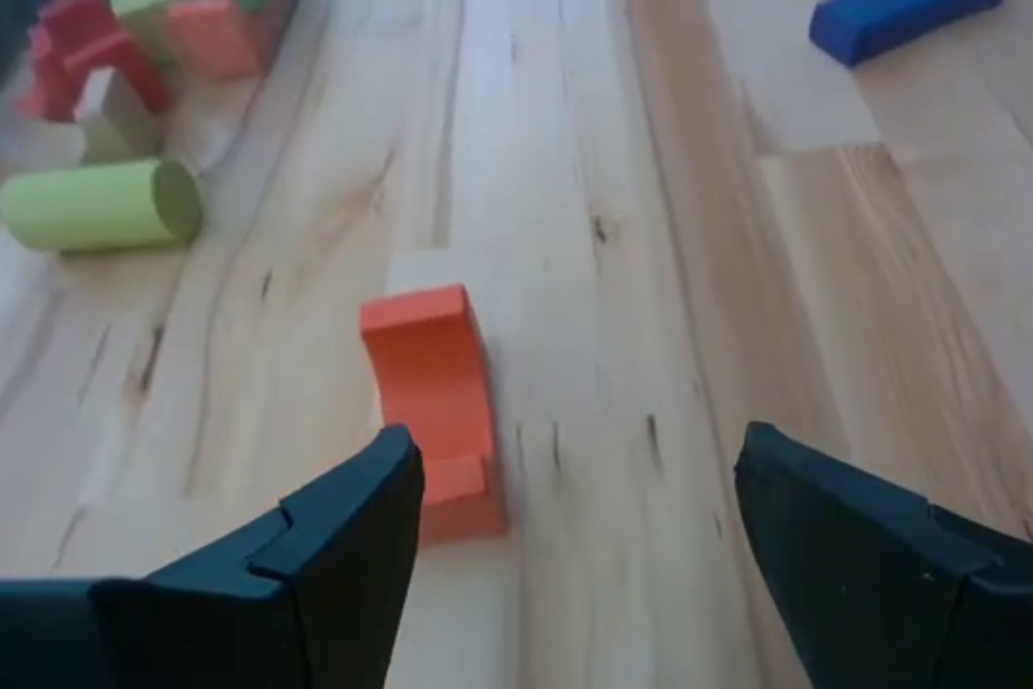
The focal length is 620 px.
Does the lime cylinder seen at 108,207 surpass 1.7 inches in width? no
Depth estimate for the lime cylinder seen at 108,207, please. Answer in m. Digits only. 0.218
